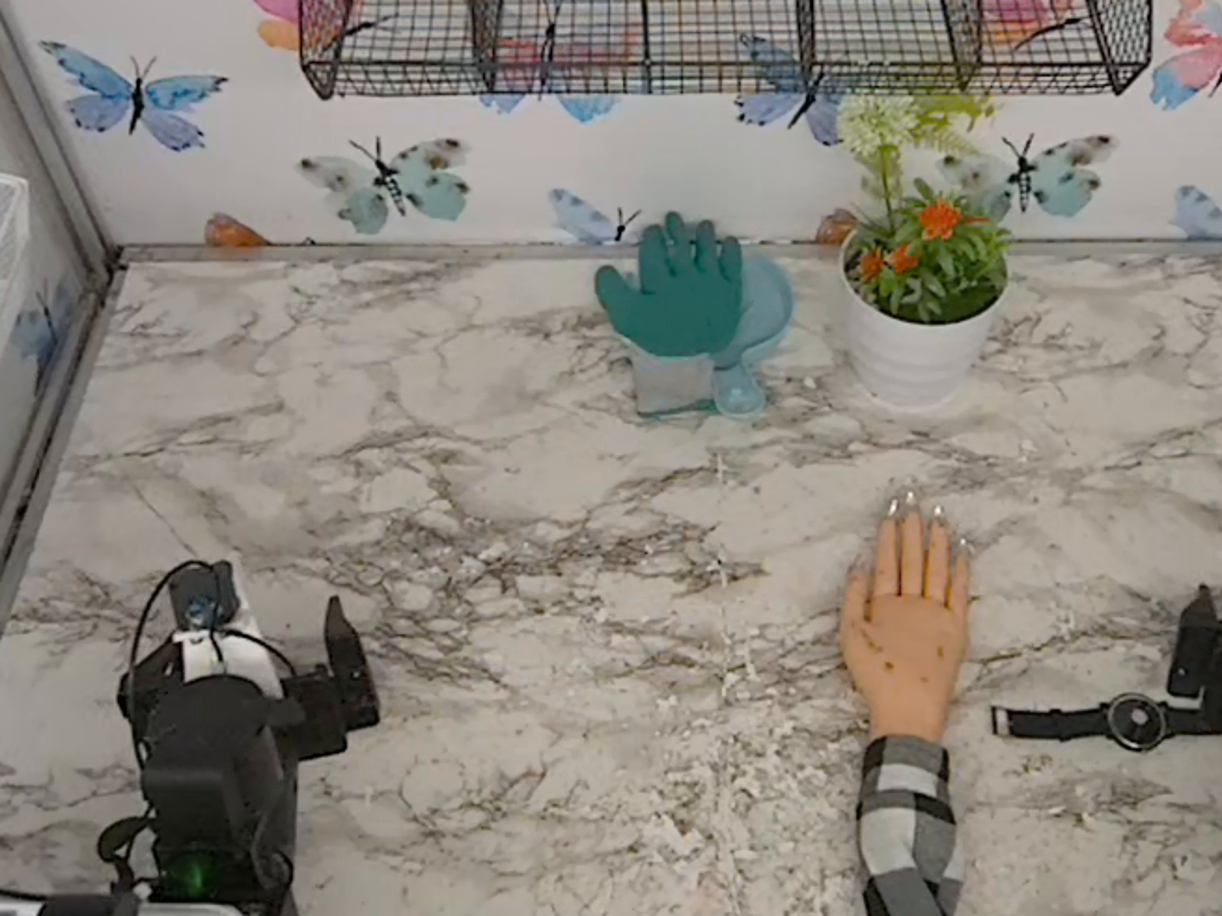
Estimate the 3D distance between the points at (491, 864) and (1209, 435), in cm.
63.7
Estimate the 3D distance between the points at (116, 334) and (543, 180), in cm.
38.3
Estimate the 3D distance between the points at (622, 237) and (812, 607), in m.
0.418
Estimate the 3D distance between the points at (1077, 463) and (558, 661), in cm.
42.7
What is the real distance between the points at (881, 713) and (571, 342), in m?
0.415
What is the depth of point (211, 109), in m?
1.159
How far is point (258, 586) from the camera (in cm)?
102.7
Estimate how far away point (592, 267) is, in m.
1.210
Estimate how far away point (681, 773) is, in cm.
93.5
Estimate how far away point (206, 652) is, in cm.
77.2
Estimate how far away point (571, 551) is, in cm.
104.5
